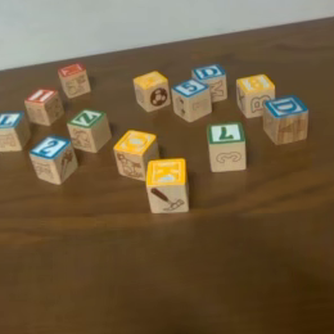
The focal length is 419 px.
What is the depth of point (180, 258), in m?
0.29
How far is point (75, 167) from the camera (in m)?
0.40
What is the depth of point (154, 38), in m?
0.61
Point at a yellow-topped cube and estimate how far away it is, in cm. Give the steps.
Location: (167, 184)
Opposite edges: (164, 158), (169, 212)
Apparent size = √((169 − 164)² + (212 − 158)²) = 54 px
Actual size ≈ 4.2 cm
Depth = focal length × actual size / apparent size = 419 × 4.2 / 54 = 32.6 cm
